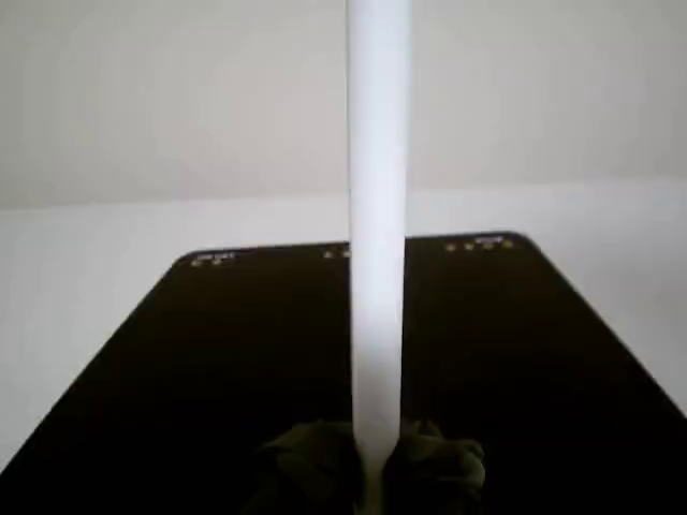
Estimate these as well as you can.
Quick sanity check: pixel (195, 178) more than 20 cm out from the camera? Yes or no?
Yes.
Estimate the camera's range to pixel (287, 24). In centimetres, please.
About 34.0 cm.
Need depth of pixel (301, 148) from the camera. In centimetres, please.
About 38.7 cm.
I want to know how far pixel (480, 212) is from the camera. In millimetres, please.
About 339 mm.
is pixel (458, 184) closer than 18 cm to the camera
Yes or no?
No.
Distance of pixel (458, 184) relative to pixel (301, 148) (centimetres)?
About 17.2 cm.
